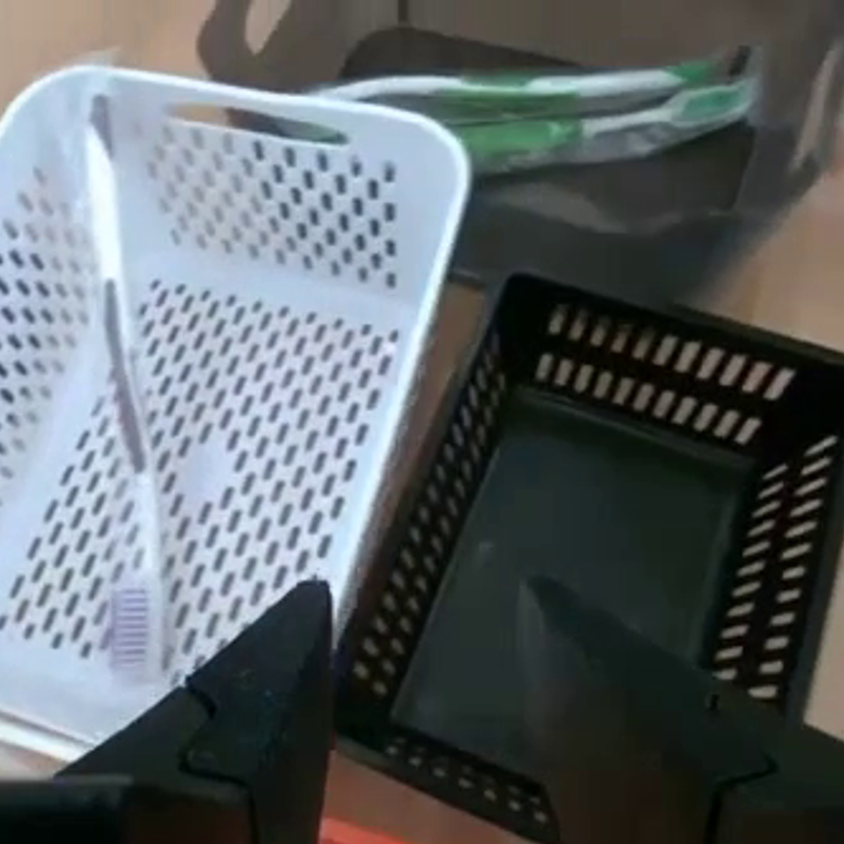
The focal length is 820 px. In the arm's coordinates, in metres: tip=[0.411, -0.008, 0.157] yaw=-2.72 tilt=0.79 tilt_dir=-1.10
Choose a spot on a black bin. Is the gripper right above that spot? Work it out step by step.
Black bin: pixel (617, 508)
Where the gripper would land: (408, 738)
Gap right in the picture: about 0.073 m
Gap up in the picture: about 0.074 m
Picture right, in the arm's axes = (cos(yaw), sin(yaw)) = (cos(-2.72), sin(-2.72)) = (-0.912, -0.409)
Picture up, in the arm's axes = (-sin(yaw), cos(yaw)) = (0.409, -0.912)
Move = gap right * picture right + gap up * picture up = 0.073 * (-0.912, -0.409) + 0.074 * (0.409, -0.912) = (-0.036, -0.097) m
Target = tip + move = (0.411, -0.008) + (-0.036, -0.097) = (0.375, -0.105) m
Distance to move = sqrt((-0.036)^2 + (-0.097)^2) = 0.103 m
Lined up (within 0.02 m)? 0.103 >= 0.02, so no
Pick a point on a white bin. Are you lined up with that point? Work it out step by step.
White bin: pixel (285, 188)
Where the gripper would land: (408, 738)
Gap right in the picture: about -0.035 m
Gap up in the picture: about 0.174 m
Picture right, in the arm's axes = (cos(yaw), sin(yaw)) = (cos(-2.72), sin(-2.72)) = (-0.912, -0.409)
Picture up, in the arm's axes = (-sin(yaw), cos(yaw)) = (0.409, -0.912)
Move = gap right * picture right + gap up * picture up = -0.035 * (-0.912, -0.409) + 0.174 * (0.409, -0.912) = (0.103, -0.144) m
Target = tip + move = (0.411, -0.008) + (0.103, -0.144) = (0.514, -0.152) m
Distance to move = sqrt(0.103^2 + (-0.144)^2) = 0.177 m
Lined up (within 0.02 m)? 0.177 >= 0.02, so no
